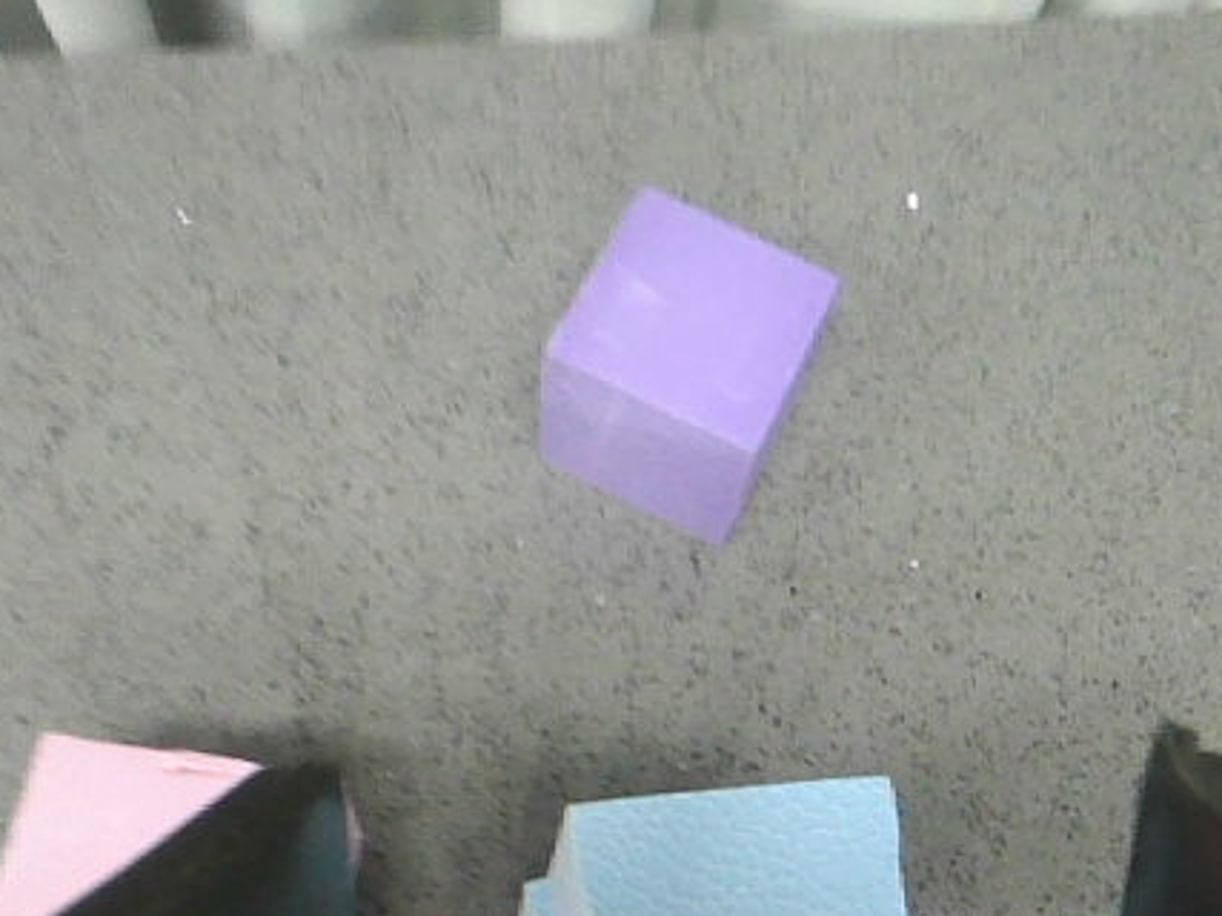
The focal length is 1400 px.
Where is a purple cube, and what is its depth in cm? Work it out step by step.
Pixel: (682, 344)
Edges: (613, 491), (741, 229)
Span in the image = √((741 - 613)² + (491 - 229)²) = 292 px
Physical span ≈ 8.0 cm
Distance = focal length · physical span / span in the image = 1400 · 8.0 / 292 = 38.4 cm
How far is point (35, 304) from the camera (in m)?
0.396
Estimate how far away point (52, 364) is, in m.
0.390
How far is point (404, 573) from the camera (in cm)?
38.1
